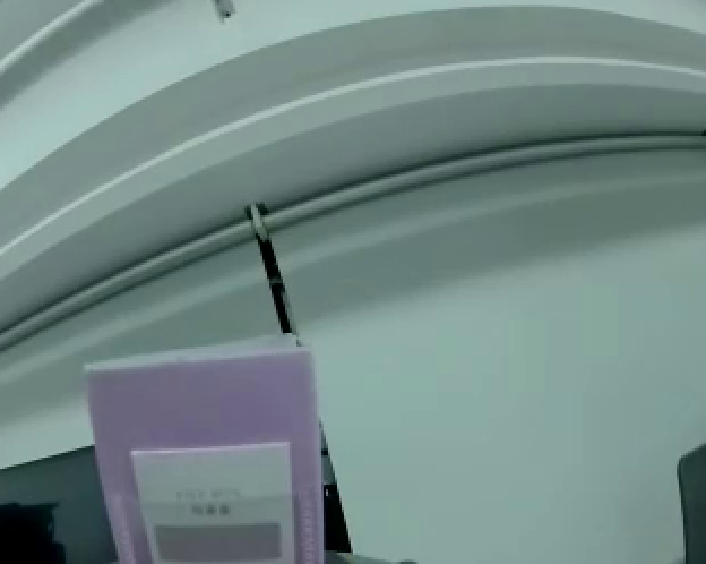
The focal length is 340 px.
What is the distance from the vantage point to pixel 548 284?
0.802 meters

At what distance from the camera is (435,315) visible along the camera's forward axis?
2.517ft

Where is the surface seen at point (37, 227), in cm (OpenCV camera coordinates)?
(-83.5, -21.4, 71.4)

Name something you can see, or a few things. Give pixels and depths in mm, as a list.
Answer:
- file holder (207, 413): 60 mm

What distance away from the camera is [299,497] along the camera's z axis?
0.060 meters

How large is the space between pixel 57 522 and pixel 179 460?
364mm

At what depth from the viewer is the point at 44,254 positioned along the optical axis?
2.199 ft

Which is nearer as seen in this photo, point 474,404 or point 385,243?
point 474,404

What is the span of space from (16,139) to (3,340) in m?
0.667

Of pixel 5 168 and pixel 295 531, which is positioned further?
pixel 5 168

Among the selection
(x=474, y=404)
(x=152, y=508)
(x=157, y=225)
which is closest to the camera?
(x=152, y=508)

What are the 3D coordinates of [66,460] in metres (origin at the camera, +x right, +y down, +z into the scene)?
(-0.292, 0.172, 0.237)

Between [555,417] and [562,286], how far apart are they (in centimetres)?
29.8

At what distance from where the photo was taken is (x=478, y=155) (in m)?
0.945

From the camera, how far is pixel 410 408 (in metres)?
0.676

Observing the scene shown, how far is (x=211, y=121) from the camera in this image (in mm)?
819

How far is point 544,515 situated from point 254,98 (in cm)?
111.7

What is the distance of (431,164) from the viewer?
3.043 feet
